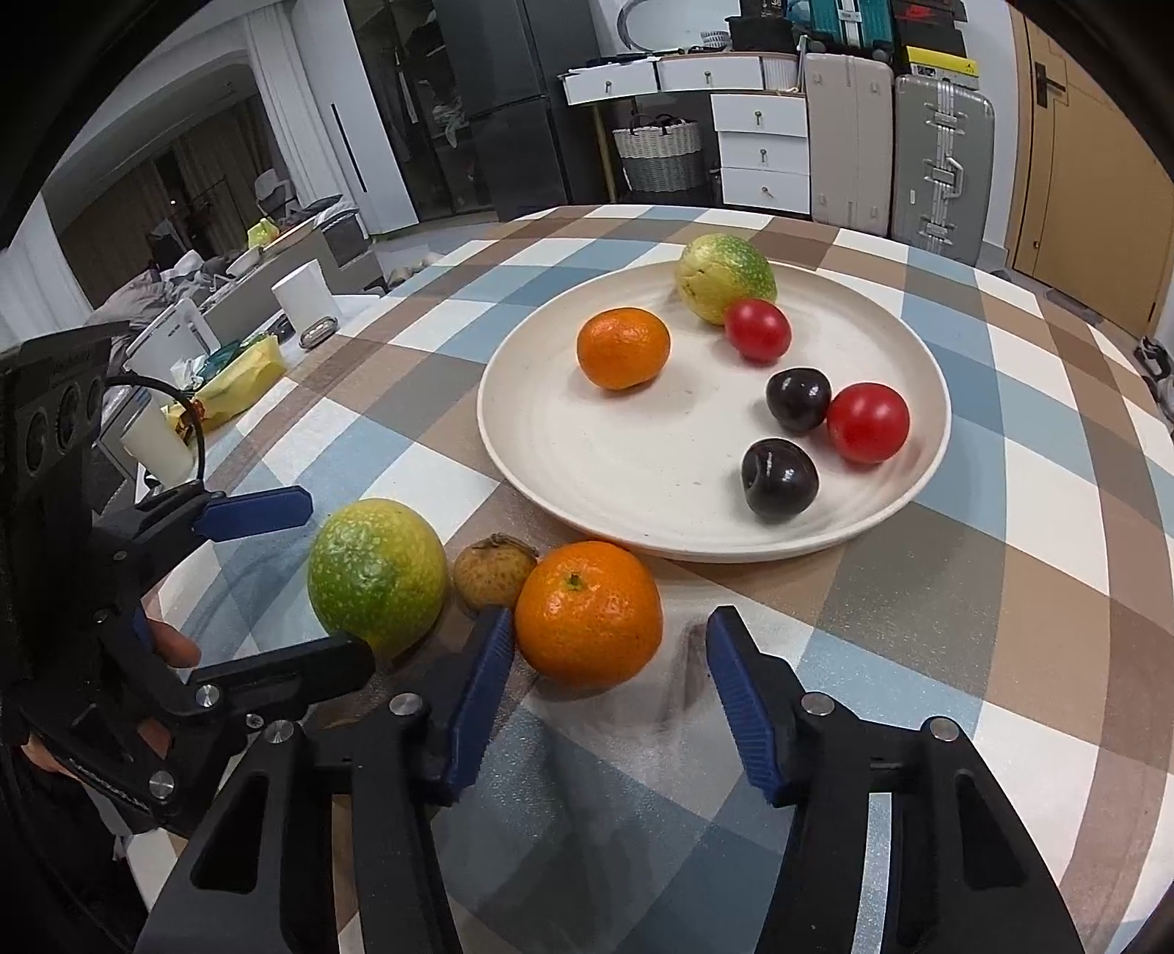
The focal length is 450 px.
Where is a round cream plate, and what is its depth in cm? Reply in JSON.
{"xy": [637, 468], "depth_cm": 17.0}
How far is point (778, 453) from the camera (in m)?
0.132
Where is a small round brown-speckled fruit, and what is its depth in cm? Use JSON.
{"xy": [491, 571], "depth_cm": 12.9}
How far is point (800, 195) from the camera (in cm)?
122.3
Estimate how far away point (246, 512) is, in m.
0.152
